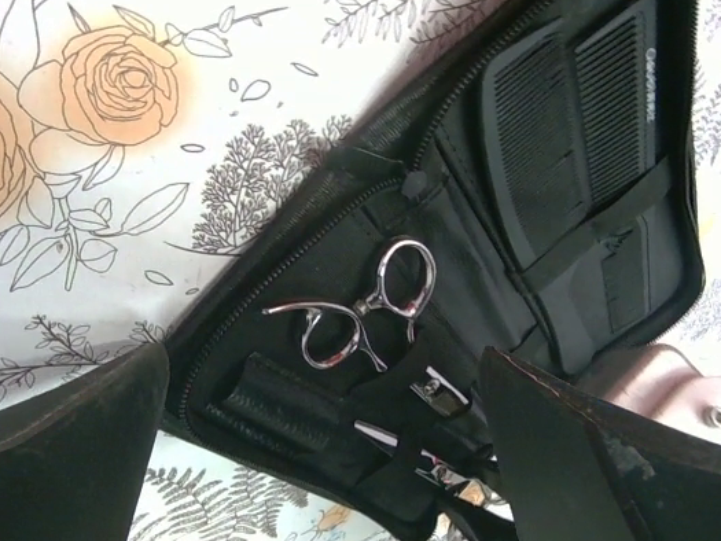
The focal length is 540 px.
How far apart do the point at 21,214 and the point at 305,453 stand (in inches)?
5.03

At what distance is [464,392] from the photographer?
0.827 ft

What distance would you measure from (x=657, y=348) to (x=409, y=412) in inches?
4.28

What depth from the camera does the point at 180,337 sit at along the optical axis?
15.4cm

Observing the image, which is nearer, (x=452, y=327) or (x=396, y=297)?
(x=396, y=297)

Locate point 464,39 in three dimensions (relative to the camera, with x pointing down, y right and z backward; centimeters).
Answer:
(-6.5, 2.9, -15.6)

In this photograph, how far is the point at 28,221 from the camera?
0.395ft

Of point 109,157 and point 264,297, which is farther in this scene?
point 264,297

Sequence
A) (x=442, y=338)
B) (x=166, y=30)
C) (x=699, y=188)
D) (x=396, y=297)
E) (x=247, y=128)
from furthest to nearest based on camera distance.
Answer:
(x=699, y=188)
(x=442, y=338)
(x=396, y=297)
(x=247, y=128)
(x=166, y=30)

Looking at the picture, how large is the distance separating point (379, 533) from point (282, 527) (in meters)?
0.076

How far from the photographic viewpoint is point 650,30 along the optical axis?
0.574 feet

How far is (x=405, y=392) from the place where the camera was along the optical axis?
219mm

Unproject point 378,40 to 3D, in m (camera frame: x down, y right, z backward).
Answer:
(-0.064, 0.005, -0.154)

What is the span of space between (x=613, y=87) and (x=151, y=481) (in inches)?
8.05

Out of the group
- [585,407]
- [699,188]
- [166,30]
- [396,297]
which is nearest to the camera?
[585,407]

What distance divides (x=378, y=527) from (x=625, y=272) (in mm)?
181

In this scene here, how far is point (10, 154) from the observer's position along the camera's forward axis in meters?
0.113

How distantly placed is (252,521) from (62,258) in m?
0.143

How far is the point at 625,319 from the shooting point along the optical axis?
0.296m

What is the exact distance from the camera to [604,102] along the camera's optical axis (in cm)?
18.9

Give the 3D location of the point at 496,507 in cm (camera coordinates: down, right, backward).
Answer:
(14.6, 8.4, -32.9)

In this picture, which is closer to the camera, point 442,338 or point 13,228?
point 13,228

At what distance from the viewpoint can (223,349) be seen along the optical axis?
156 millimetres
